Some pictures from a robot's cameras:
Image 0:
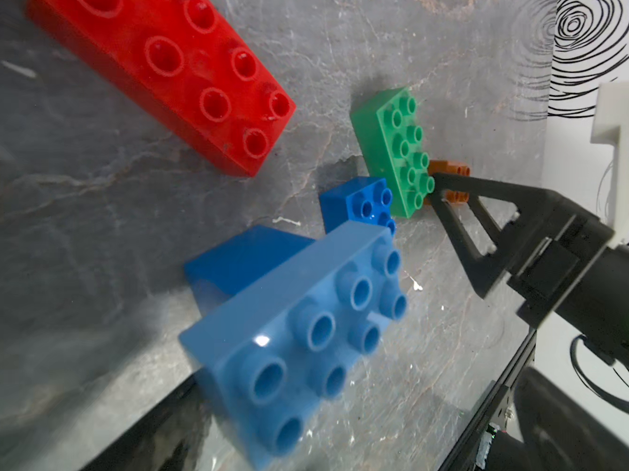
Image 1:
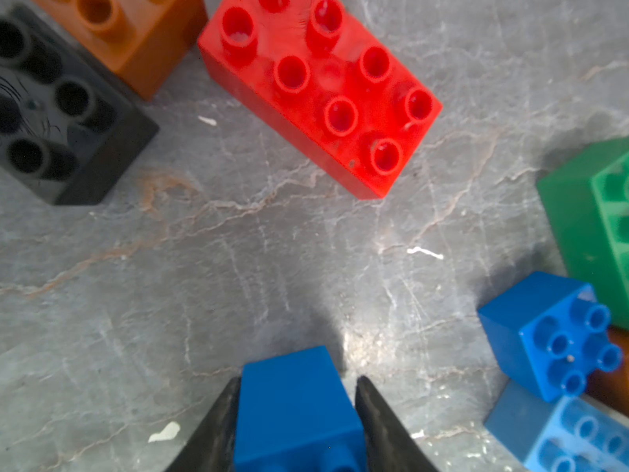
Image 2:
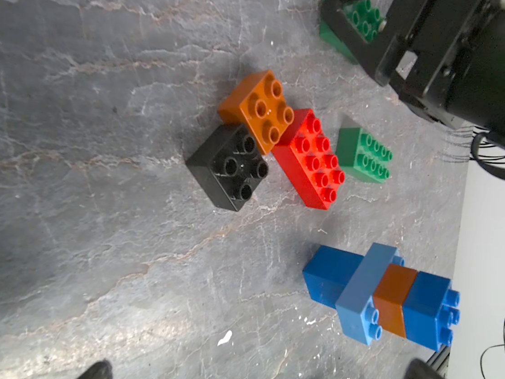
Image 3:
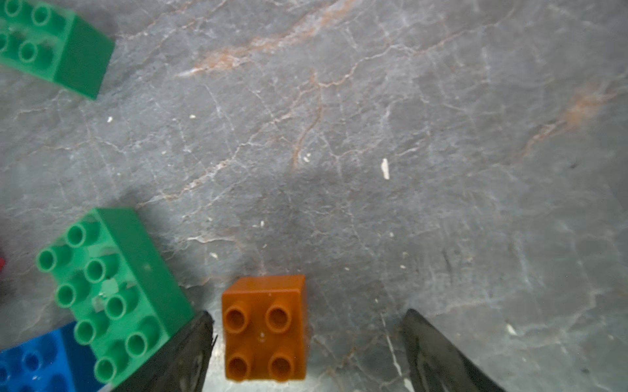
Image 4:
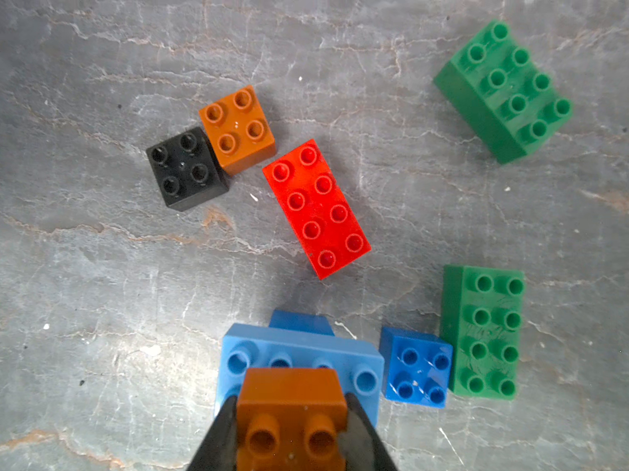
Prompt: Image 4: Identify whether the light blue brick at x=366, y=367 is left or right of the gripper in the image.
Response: Right

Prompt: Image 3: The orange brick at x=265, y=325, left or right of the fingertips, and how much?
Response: Left 1.7 centimeters

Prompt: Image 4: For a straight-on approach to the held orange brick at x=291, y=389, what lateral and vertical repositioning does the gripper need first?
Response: Left 0.0 centimeters, up 1.4 centimeters

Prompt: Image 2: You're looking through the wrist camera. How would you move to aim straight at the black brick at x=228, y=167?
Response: Left 1.3 centimeters, up 3.4 centimeters

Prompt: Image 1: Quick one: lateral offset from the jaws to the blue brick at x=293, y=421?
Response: Left 0.1 centimeters

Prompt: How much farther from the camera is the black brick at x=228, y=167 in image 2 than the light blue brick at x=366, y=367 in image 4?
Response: 4.4 centimeters

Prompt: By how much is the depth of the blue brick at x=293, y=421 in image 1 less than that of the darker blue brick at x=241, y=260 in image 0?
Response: 3.8 centimeters

